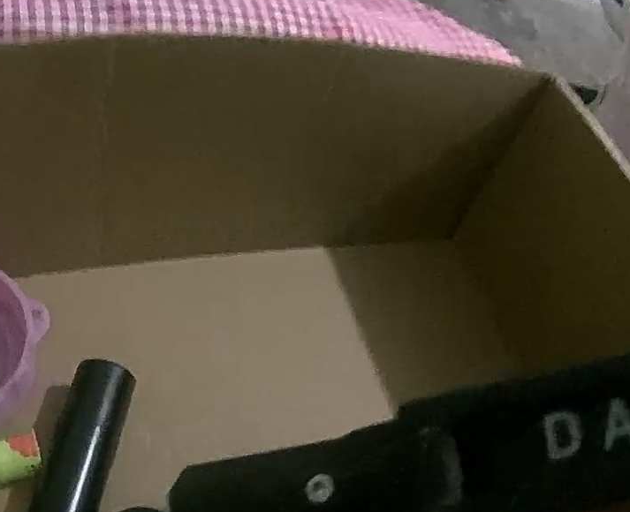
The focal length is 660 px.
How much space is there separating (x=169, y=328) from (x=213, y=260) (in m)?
0.040

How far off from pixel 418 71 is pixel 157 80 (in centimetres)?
9.7

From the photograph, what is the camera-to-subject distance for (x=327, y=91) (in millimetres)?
235

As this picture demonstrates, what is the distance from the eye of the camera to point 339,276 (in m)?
0.289

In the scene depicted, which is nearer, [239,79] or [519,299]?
[239,79]

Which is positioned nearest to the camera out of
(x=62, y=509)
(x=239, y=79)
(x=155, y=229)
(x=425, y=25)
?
(x=62, y=509)

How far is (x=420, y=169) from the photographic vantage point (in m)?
0.281

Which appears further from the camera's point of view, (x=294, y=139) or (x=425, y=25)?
(x=425, y=25)

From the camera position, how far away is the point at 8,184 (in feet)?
0.688

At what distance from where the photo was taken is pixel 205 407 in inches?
9.00

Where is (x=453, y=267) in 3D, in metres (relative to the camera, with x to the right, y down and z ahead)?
(0.067, 0.004, 0.315)

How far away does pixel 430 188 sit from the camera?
292mm

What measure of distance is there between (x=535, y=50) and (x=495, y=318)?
5.479ft

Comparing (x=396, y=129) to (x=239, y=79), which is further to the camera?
(x=396, y=129)

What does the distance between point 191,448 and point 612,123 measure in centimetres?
69.7

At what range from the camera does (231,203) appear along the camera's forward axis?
25.8 centimetres

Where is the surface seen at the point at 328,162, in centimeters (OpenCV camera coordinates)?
(0.6, -3.7, 26.1)

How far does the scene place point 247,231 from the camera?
27.3 centimetres

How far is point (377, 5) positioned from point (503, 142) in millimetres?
206

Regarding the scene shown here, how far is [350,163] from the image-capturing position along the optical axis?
26.5 centimetres

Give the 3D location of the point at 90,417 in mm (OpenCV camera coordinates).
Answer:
(-68, 49, 187)

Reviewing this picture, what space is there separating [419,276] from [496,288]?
37mm

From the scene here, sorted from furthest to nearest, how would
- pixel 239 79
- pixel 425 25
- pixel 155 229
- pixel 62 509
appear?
pixel 425 25 > pixel 155 229 > pixel 239 79 > pixel 62 509
